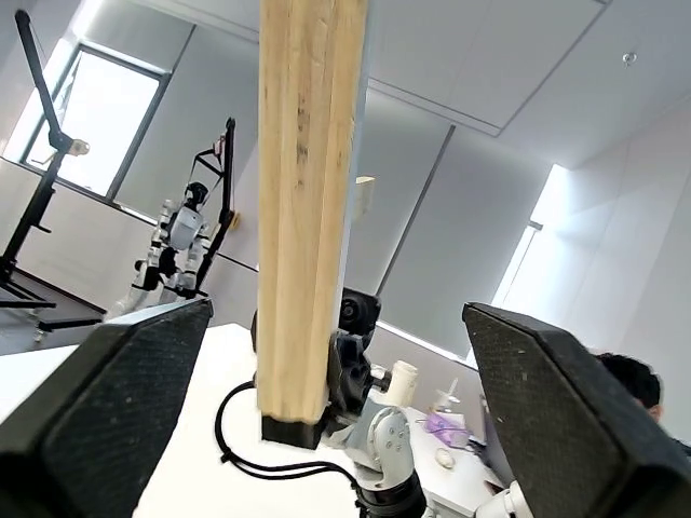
Let me know the depth of the point at <499, 383>.
A. 7.8 centimeters
B. 4.7 centimeters
C. 21.0 centimeters
D. 12.8 centimeters

A.

Does the gap between the lens and the point at <136, 478> exceed 9 centimeters?
A. Yes
B. No

B.

Which one is less deep in the scene, the point at <417, 489> or the point at <582, 411>?
A. the point at <417, 489>
B. the point at <582, 411>

B.

Tell me how far into the scene the point at <443, 474> sits, measured from the camera.
A. 62.1 centimeters
B. 125.5 centimeters
C. 43.7 centimeters
D. 88.3 centimeters

D.

What's the depth of the point at <545, 495> in this frame?
A. 6.4 centimeters
B. 3.0 centimeters

A.

